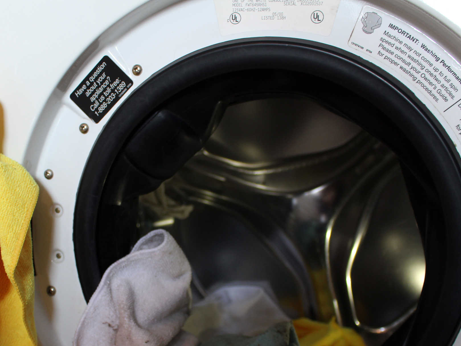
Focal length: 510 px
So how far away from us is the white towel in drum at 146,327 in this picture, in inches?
19.3 in
